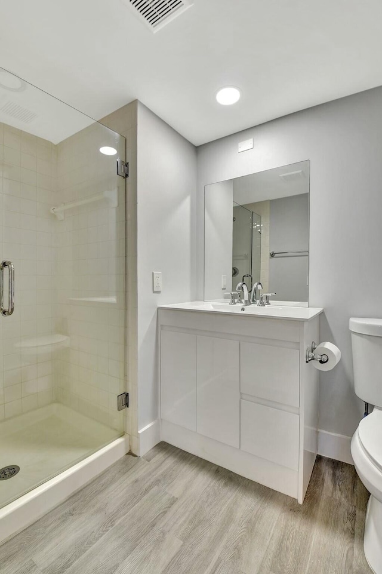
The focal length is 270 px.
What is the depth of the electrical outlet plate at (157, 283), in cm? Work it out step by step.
Opposite edges: (157, 271), (157, 293)
True span ≈ 14.7 cm
Span in pixels = 293 - 271 = 22 px
Distance from the camera = focal length · true span / span in pixels = 270 · 14.7 / 22 = 180.4 cm
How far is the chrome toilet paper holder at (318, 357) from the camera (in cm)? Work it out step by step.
Opposite edges: (305, 357), (328, 357)
True span ≈ 11.9 cm
Span in pixels = 328 - 305 = 23 px
Distance from the camera = focal length · true span / span in pixels = 270 · 11.9 / 23 = 139.7 cm
